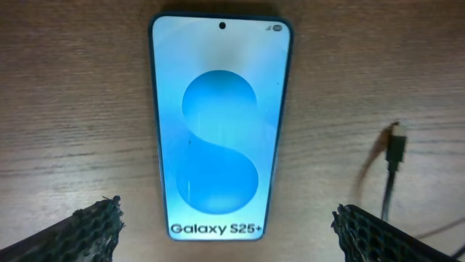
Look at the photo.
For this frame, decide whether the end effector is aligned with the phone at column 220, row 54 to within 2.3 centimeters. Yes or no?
No
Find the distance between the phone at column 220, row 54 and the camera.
~12.5 centimeters
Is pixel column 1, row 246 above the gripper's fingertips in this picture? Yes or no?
No
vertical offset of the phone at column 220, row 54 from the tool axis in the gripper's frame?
Up 5.3 centimeters
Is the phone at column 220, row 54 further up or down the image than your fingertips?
Up
